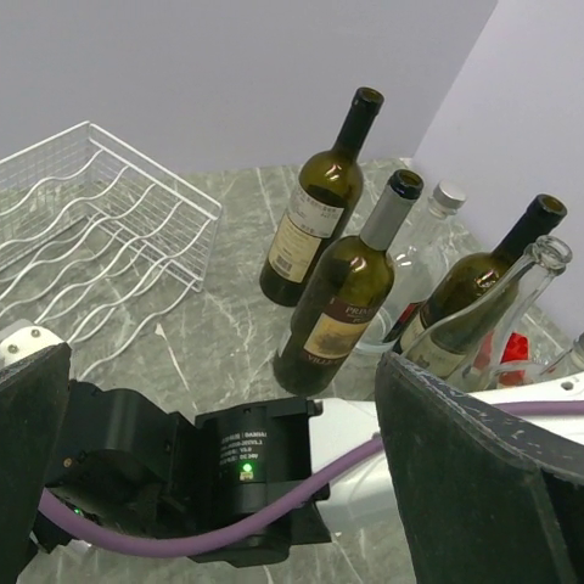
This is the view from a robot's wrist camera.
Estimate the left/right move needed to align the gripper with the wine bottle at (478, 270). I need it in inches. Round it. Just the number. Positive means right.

9

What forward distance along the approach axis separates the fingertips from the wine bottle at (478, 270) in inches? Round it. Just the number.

10

